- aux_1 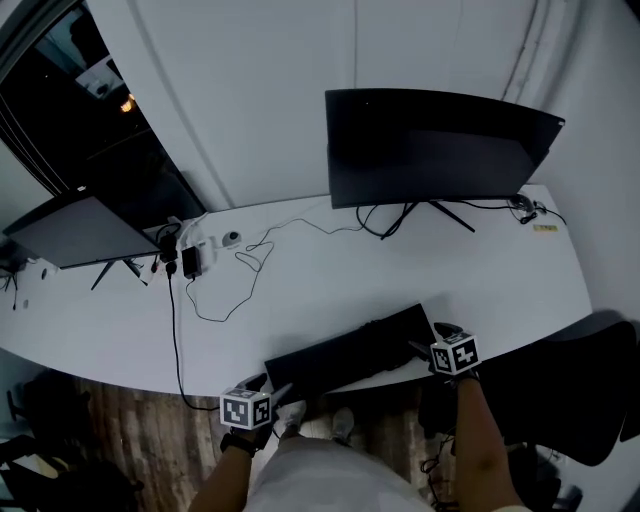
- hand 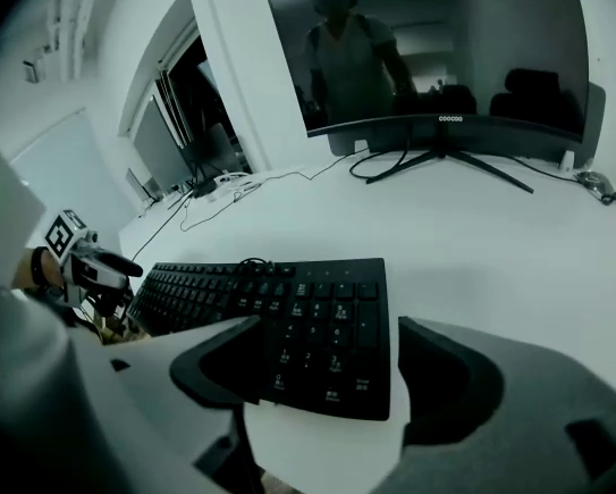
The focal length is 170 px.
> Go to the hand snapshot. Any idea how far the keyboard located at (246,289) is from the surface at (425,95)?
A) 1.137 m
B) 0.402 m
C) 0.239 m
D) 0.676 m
B) 0.402 m
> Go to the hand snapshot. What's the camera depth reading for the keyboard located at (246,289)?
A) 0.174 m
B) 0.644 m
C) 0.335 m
A) 0.174 m
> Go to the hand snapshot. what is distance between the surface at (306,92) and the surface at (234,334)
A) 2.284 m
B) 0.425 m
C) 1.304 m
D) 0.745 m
B) 0.425 m
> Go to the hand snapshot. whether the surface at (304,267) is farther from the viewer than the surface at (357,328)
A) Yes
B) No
A) Yes
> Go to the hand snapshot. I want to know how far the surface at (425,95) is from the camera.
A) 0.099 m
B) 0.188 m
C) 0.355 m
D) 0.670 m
B) 0.188 m
